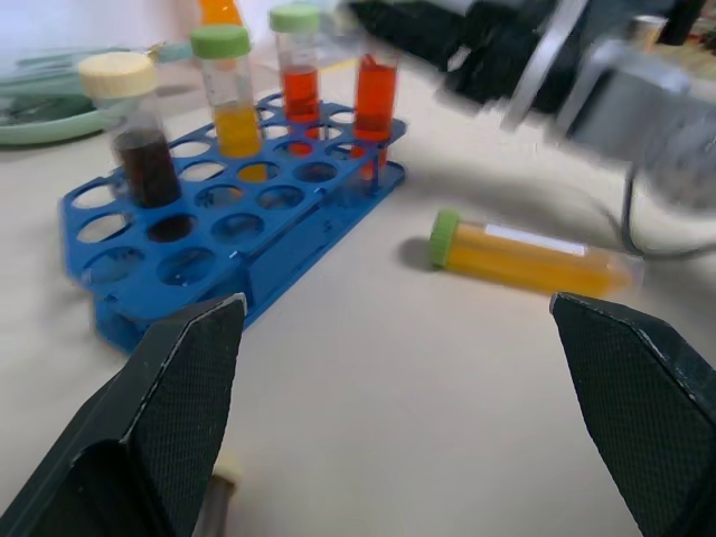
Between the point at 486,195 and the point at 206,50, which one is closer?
the point at 206,50

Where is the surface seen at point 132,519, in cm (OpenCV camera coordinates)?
(-3.1, 3.5, 6.0)

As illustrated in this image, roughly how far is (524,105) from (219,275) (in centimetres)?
19.3

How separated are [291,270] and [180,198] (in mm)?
78

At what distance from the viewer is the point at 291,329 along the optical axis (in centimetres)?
24.0

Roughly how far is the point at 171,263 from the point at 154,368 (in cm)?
17.0

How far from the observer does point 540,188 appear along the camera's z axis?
347mm

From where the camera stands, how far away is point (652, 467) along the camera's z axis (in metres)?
0.068

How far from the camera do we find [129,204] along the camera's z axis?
256 mm

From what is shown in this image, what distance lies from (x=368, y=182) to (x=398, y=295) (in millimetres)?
107

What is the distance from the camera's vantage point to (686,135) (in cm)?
22.7

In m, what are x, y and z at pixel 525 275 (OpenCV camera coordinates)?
(0.099, 0.004, 0.260)

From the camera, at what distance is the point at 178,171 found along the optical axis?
0.289 meters

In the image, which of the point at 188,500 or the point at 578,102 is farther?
the point at 578,102

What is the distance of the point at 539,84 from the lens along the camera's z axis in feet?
0.801

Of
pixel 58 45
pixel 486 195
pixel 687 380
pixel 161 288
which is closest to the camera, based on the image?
pixel 687 380

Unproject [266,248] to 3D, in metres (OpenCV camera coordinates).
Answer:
(-0.049, -0.010, 0.236)

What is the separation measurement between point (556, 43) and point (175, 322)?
0.244m

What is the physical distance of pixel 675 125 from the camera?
0.228 m

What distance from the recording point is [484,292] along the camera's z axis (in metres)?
0.259

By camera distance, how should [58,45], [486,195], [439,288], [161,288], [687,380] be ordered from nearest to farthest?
[687,380] < [161,288] < [439,288] < [486,195] < [58,45]

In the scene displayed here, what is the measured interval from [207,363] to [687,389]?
76 mm

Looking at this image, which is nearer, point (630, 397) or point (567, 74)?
point (630, 397)
